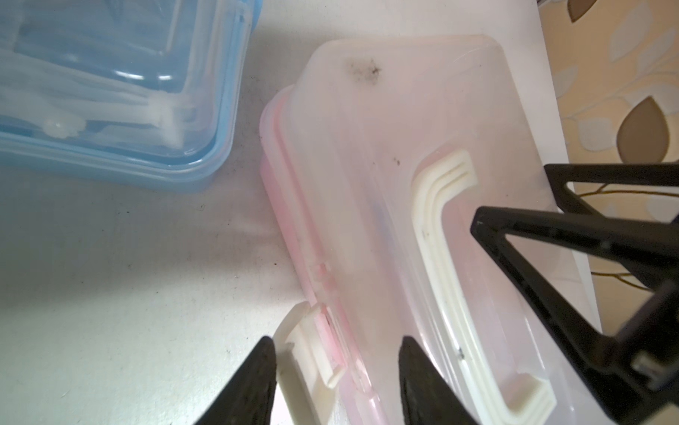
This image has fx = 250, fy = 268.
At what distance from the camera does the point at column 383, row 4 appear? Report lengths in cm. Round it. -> 29 centimeters
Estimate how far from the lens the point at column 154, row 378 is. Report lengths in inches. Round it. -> 6 inches
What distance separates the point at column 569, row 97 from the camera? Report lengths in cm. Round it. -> 51 centimeters
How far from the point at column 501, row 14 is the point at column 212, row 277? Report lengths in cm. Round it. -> 55 centimeters
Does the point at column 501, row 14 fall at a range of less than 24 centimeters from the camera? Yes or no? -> No
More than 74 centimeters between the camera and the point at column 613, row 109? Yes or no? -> No
